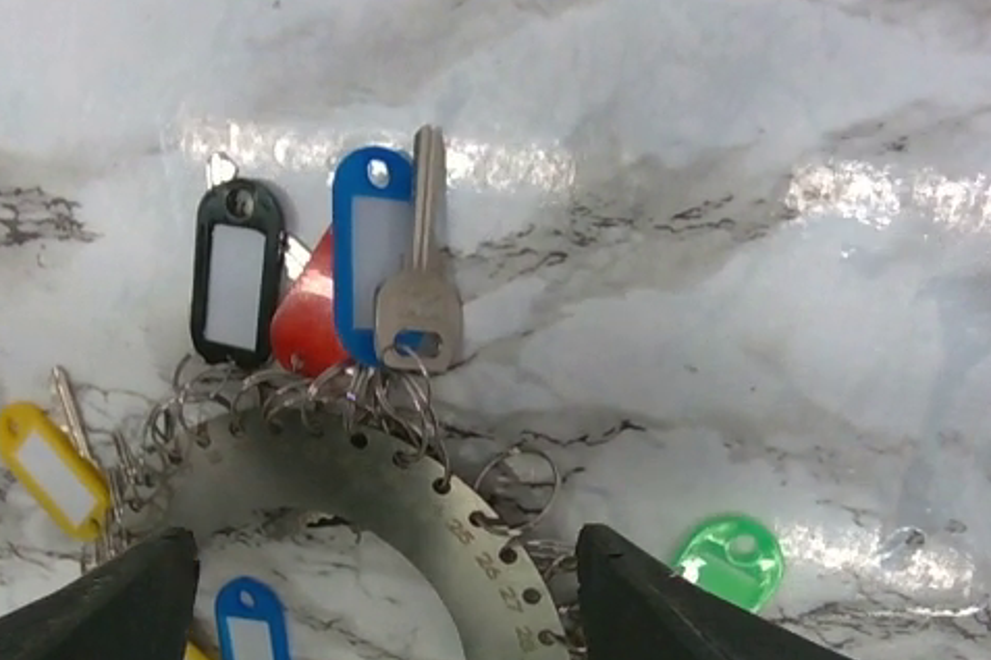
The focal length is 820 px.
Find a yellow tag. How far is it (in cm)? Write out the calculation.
Position in the image: (65, 484)
Edges: (3, 409), (101, 524)
Apparent size = √((101 - 3)² + (524 - 409)²) = 151 px
True size ≈ 4.6 cm
Distance from the camera = focal length × true size / apparent size = 820 × 4.6 / 151 = 25.0 cm
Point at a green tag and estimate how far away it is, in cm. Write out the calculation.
Position in the image: (730, 557)
Edges: (691, 536), (780, 580)
Apparent size = √((780 - 691)² + (580 - 536)²) = 99 px
True size ≈ 2.2 cm
Distance from the camera = focal length × true size / apparent size = 820 × 2.2 / 99 = 18.2 cm
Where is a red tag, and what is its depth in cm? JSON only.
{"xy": [306, 345], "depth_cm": 20.0}
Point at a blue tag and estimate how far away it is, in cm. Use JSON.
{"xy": [250, 611], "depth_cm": 23.4}
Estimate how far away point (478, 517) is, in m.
0.191
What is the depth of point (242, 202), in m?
0.200
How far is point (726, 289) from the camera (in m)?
0.172
